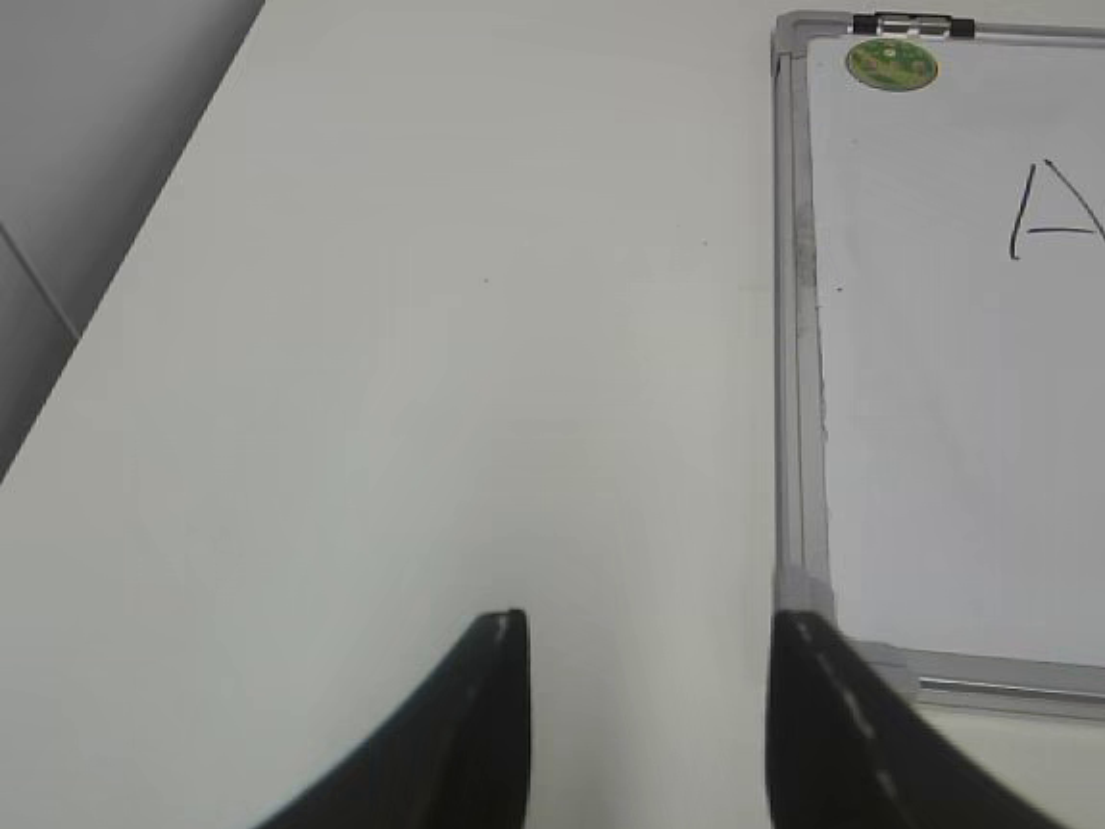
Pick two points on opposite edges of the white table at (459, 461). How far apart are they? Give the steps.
Physical size ~ 33.0 cm
Opposite edges: (18, 461), (771, 461)
Apparent size = 771 - 18 = 753 px
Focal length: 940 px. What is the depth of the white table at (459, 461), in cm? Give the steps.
Depth = focal length * physical size / apparent size = 940 * 33.0 / 753 = 41.2 cm
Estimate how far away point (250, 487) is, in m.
0.41
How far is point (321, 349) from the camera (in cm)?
45.7
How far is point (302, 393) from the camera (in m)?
0.44
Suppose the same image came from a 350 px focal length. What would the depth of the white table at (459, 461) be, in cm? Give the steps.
Depth = focal length * physical size / apparent size = 350 * 33.0 / 753 = 15.3 cm
